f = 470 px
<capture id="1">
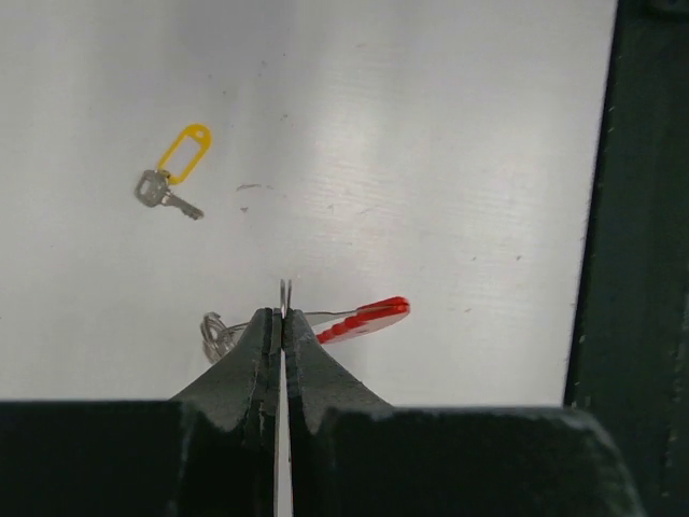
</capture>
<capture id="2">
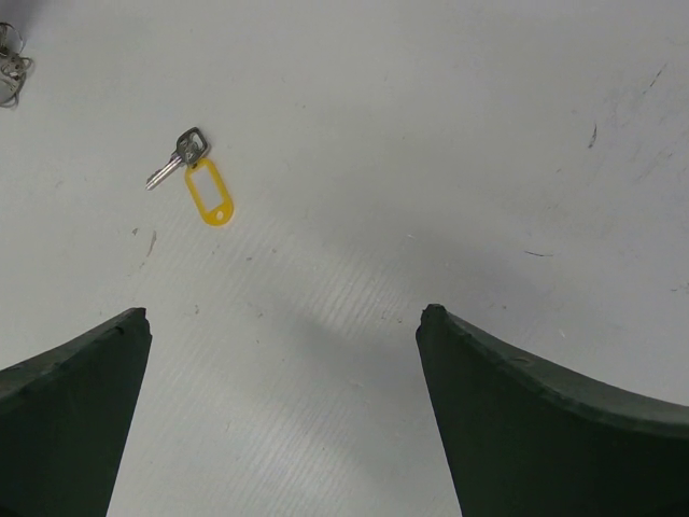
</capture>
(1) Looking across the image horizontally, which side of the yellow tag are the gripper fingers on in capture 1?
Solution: right
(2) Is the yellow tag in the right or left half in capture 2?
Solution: left
